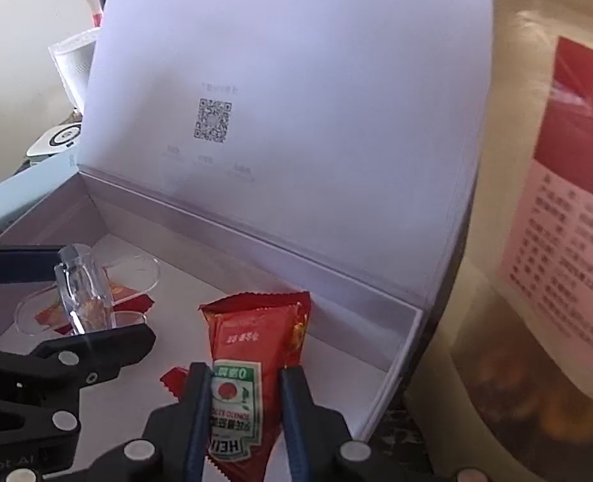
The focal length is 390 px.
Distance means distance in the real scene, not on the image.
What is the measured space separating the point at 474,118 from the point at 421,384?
0.336 feet

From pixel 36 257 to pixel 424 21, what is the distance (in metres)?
0.187

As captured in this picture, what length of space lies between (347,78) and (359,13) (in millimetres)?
27

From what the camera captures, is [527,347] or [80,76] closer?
[527,347]

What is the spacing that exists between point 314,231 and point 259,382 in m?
0.064

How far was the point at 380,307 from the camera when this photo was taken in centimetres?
14.7

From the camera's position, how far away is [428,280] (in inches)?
5.26

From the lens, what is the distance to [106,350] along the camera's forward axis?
4.84 inches

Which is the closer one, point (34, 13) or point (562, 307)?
point (562, 307)

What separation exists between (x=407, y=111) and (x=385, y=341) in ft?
0.296

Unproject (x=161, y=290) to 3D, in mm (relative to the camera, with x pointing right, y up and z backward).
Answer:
(-77, -28, -214)

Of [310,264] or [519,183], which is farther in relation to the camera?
[310,264]

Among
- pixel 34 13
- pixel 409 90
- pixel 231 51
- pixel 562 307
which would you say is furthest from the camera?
pixel 34 13

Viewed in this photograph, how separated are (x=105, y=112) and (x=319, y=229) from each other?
144 mm

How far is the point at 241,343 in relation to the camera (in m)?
0.118

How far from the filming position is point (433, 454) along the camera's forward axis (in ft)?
0.465

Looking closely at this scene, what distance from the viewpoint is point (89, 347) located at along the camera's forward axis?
0.117 m

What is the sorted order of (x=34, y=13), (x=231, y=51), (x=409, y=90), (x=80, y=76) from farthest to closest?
(x=34, y=13) → (x=80, y=76) → (x=231, y=51) → (x=409, y=90)

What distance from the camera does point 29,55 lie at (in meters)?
0.382

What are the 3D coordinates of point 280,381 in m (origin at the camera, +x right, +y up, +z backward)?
(-0.004, -0.041, -0.110)

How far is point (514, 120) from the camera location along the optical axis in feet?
0.243

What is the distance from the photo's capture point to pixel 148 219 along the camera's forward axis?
0.677ft

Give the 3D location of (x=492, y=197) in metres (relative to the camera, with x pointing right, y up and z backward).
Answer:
(0.050, 0.012, -0.090)
